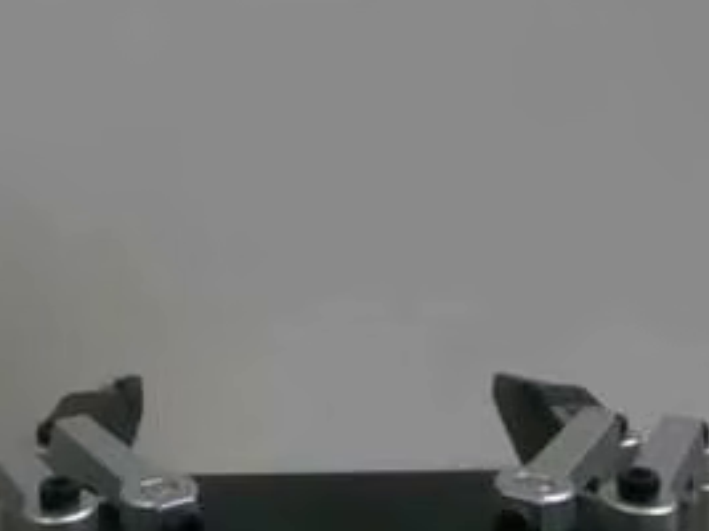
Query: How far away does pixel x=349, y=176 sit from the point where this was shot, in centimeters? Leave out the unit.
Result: 66.3
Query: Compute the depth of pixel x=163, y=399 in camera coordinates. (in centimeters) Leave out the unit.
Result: 71.0
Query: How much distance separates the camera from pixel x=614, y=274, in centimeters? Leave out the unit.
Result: 66.8
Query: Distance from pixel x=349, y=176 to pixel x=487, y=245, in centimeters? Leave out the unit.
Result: 11.6
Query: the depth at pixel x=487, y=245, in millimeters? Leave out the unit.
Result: 669
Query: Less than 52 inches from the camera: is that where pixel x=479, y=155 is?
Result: Yes
